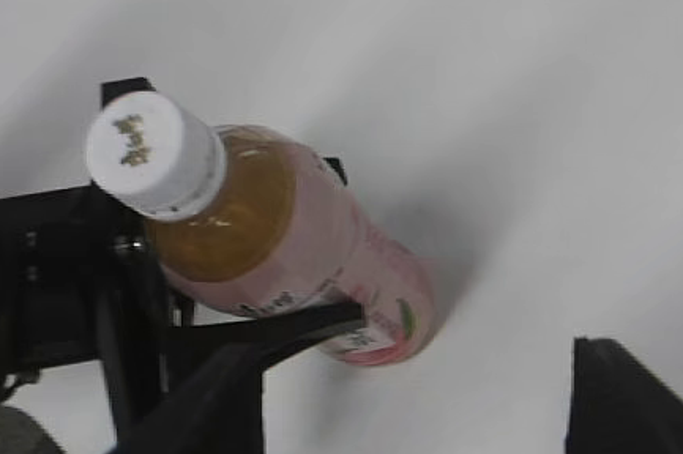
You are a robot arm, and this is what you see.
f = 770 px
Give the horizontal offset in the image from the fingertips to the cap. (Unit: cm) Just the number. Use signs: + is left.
6.5

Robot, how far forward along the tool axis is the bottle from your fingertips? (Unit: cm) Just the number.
10.7

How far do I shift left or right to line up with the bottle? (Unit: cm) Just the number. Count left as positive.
4.4

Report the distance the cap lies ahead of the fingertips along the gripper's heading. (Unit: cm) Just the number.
8.9

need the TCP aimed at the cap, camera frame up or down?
up

